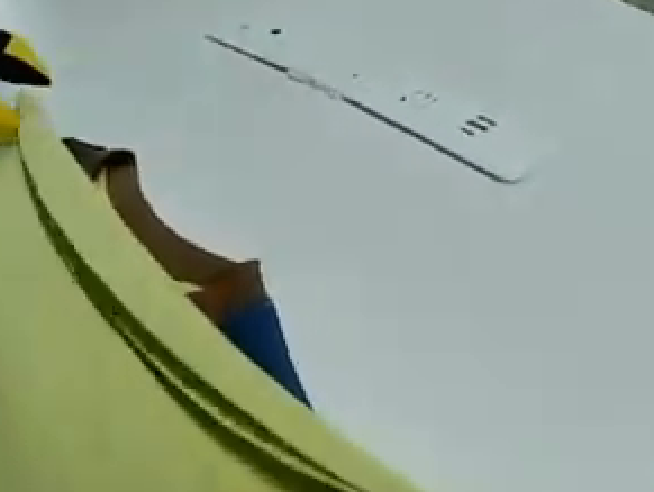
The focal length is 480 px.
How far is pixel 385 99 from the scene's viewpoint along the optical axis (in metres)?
0.286

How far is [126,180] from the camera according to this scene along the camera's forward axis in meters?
0.228

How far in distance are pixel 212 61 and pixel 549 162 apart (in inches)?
9.88

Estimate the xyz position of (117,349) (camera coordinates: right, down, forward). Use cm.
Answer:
(-7.6, 3.4, 15.5)

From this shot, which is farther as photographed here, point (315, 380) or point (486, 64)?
point (486, 64)

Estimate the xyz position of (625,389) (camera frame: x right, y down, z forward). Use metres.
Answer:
(0.108, 0.054, 0.144)

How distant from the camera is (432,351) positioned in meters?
0.162

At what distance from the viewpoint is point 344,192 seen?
224mm

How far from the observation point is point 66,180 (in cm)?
21.0

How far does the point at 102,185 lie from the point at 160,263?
2.77 inches

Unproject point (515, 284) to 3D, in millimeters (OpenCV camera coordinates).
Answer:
(77, 15, 182)

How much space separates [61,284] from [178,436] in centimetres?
9.1

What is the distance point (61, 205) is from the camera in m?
0.201

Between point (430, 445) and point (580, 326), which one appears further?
point (580, 326)

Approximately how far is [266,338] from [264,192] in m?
0.088

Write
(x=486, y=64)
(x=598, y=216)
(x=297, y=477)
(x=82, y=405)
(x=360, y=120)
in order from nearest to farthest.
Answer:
(x=297, y=477)
(x=82, y=405)
(x=598, y=216)
(x=360, y=120)
(x=486, y=64)

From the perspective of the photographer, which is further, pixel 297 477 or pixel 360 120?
pixel 360 120

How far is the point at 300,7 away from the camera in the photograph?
1.388 ft

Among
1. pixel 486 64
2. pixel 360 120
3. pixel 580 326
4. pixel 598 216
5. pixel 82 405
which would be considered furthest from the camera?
pixel 486 64

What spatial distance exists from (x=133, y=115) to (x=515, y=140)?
0.788 feet

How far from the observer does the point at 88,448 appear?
13.1 cm

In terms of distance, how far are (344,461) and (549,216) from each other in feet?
0.516

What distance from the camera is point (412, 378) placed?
15.5 cm
